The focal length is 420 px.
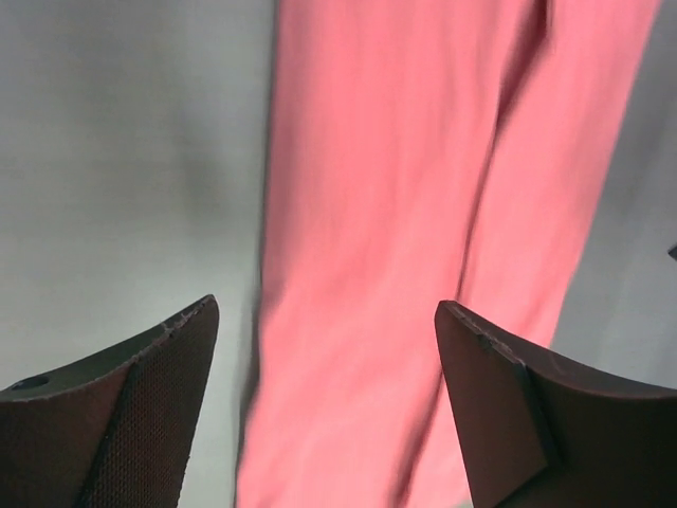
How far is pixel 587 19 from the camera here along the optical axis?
0.249 metres

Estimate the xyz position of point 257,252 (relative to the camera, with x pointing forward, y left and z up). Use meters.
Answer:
(0.212, 0.042, 0.002)

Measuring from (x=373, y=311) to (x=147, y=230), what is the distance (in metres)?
0.135

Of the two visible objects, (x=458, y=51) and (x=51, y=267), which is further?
(x=458, y=51)

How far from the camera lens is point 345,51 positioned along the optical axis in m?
0.198

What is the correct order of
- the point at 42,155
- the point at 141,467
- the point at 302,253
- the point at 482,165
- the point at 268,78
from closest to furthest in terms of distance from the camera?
the point at 141,467
the point at 42,155
the point at 268,78
the point at 302,253
the point at 482,165

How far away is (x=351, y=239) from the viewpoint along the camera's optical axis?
0.231m

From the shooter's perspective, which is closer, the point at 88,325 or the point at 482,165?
the point at 88,325

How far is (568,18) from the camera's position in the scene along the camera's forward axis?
24.4 cm

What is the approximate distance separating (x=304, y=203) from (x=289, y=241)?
2.1cm

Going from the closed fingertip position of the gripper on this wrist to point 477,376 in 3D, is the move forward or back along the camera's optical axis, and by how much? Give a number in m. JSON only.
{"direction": "back", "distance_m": 0.040}

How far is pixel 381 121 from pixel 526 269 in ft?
0.523

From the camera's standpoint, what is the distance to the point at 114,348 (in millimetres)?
97

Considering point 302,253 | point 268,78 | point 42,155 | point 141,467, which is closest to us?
point 141,467

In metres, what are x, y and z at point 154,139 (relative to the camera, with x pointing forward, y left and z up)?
(0.178, 0.080, 0.051)

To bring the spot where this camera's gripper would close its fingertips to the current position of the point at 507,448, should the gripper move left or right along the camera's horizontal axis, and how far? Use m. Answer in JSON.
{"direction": "right", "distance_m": 0.041}

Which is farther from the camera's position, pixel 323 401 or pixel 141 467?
pixel 323 401

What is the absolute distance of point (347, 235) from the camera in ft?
0.754

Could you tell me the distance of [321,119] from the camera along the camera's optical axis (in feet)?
0.668

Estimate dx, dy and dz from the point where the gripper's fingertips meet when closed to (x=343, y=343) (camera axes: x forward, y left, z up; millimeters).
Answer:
(102, -6, -34)

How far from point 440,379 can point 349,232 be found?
13.7 cm

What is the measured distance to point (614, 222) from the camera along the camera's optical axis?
1.053 ft

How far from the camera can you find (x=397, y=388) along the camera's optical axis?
28.2 cm

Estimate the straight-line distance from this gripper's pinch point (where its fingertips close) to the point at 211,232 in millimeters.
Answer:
83

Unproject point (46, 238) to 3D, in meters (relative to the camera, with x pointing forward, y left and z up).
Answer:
(0.173, 0.124, 0.007)

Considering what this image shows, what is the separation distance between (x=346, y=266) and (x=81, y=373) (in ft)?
0.542

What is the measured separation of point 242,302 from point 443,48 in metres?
0.171
